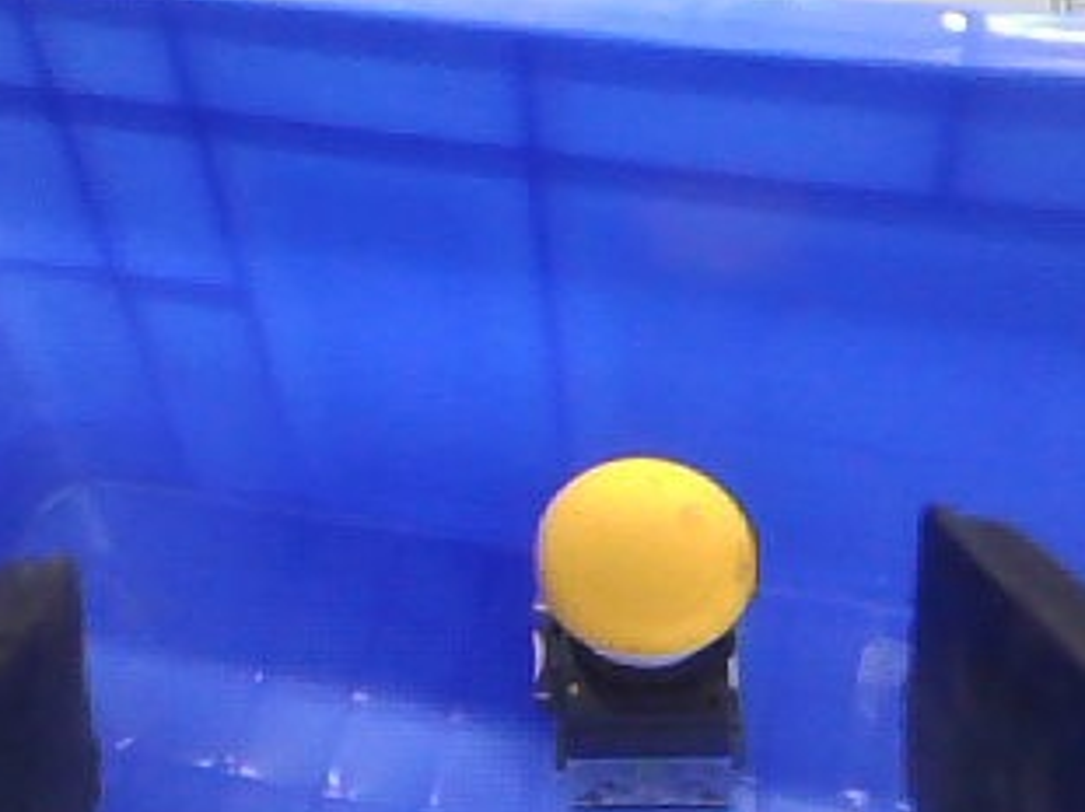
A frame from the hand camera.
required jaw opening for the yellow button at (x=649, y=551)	3.7 centimeters
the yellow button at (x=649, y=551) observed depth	29.2 centimeters
